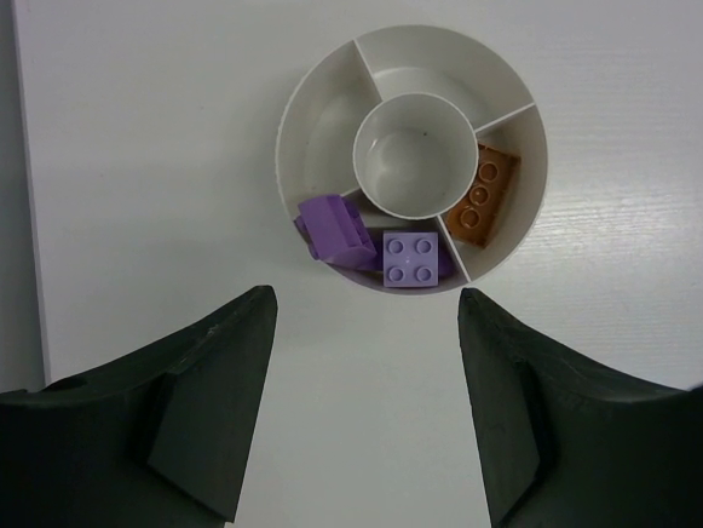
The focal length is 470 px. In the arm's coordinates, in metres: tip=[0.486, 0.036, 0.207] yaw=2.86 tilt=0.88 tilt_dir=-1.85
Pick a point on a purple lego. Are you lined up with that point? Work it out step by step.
Purple lego: pixel (410, 252)
Spot straight below the gripper: (375, 271)
Gap right in the picture ~ 0.021 m
Gap up in the picture ~ 0.011 m
Picture right, in the arm's axes = (cos(yaw), sin(yaw)) = (cos(2.86), sin(2.86)) = (-0.961, 0.278)
Picture up, in the arm's axes = (-sin(yaw), cos(yaw)) = (-0.278, -0.961)
Move = gap right * picture right + gap up * picture up = 0.021 * (-0.961, 0.278) + 0.011 * (-0.278, -0.961) = (-0.023, -0.005) m
Target = tip + move = (0.486, 0.036) + (-0.023, -0.005) = (0.463, 0.031) m
Length of the move = sqrt((-0.023)**2 + (-0.005)**2) = 0.024 m
Lined up (within 0.02 m)? 0.024 >= 0.02, so no
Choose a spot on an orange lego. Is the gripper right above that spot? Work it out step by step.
Orange lego: pixel (470, 219)
Spot straight below the gripper: (375, 271)
Gap right in the picture ~ 0.062 m
Gap up in the picture ~ 0.031 m
Picture right, in the arm's axes = (cos(yaw), sin(yaw)) = (cos(2.86), sin(2.86)) = (-0.961, 0.278)
Picture up, in the arm's axes = (-sin(yaw), cos(yaw)) = (-0.278, -0.961)
Move = gap right * picture right + gap up * picture up = 0.062 * (-0.961, 0.278) + 0.031 * (-0.278, -0.961) = (-0.068, -0.013) m
Target = tip + move = (0.486, 0.036) + (-0.068, -0.013) = (0.418, 0.023) m
Length of the move = sqrt((-0.068)**2 + (-0.013)**2) = 0.069 m
Lined up (within 0.02 m)? 0.069 >= 0.02, so no
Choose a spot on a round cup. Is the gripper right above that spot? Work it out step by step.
Round cup: pixel (416, 153)
Spot straight below the gripper: (375, 271)
Gap right in the picture ~ 0.028 m
Gap up in the picture ~ 0.077 m
Picture right, in the arm's axes = (cos(yaw), sin(yaw)) = (cos(2.86), sin(2.86)) = (-0.961, 0.278)
Picture up, in the arm's axes = (-sin(yaw), cos(yaw)) = (-0.278, -0.961)
Move = gap right * picture right + gap up * picture up = 0.028 * (-0.961, 0.278) + 0.077 * (-0.278, -0.961) = (-0.048, -0.066) m
Target = tip + move = (0.486, 0.036) + (-0.048, -0.066) = (0.438, -0.030) m
Length of the move = sqrt((-0.048)**2 + (-0.066)**2) = 0.082 m
Lined up (within 0.02 m)? 0.082 >= 0.02, so no
